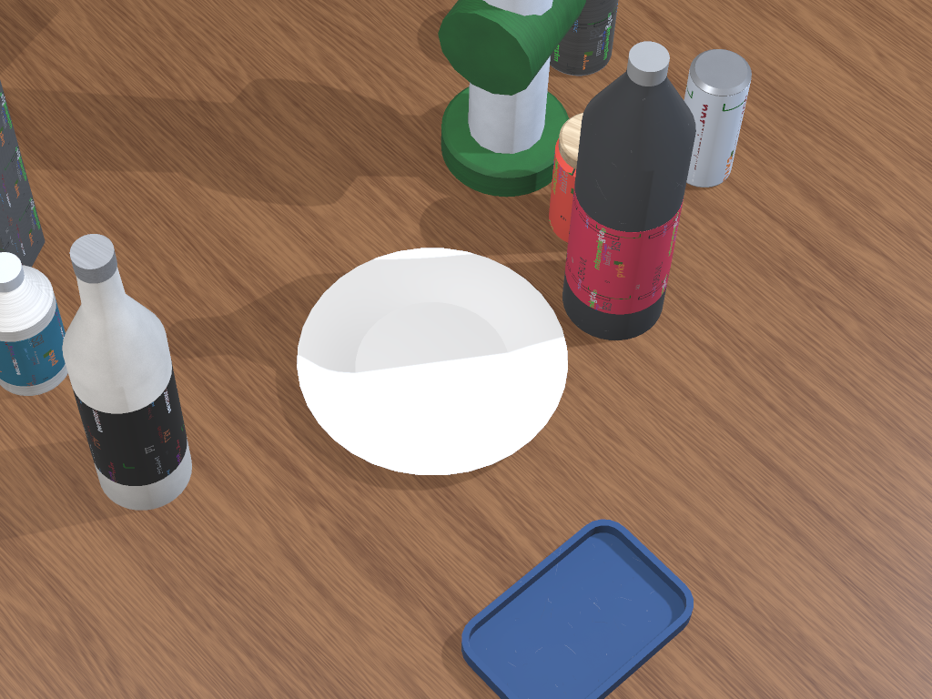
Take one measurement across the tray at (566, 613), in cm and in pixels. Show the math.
Actual size ≈ 11.4 cm
Opposite edges: (529, 570), (624, 679)
Size in the image = √((624 - 529)² + (679 - 570)²) = 145 px
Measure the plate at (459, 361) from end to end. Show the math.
Actual size ≈ 22.7 cm
Opposite edges: (297, 361), (567, 361)
Size in the image = 567 - 297 = 270 px
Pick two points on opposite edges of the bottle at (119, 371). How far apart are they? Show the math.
Actual size ≈ 7.4 cm
Opposite edges: (72, 385), (170, 357)
Size in the image = √((170 - 72)² + (385 - 357)²) = 102 px
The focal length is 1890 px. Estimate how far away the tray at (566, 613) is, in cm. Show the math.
Depth = focal length · actual size / size in the image = 1890 · 11.4 / 145 = 148.6 cm
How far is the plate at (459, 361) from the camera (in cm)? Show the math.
Depth = focal length · actual size / size in the image = 1890 · 22.7 / 270 = 158.9 cm
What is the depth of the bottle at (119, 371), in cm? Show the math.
Depth = focal length · actual size / size in the image = 1890 · 7.4 / 102 = 137.1 cm
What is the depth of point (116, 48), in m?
1.791
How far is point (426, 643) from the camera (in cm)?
146.4
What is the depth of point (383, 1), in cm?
183.2
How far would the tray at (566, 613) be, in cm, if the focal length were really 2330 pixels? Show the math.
Depth = focal length · actual size / size in the image = 2330 · 11.4 / 145 = 183.2 cm
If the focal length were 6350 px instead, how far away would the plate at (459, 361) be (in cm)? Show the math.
Depth = focal length · actual size / size in the image = 6350 · 22.7 / 270 = 533.9 cm
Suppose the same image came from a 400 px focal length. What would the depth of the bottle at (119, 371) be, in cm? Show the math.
Depth = focal length · actual size / size in the image = 400 · 7.4 / 102 = 29.0 cm
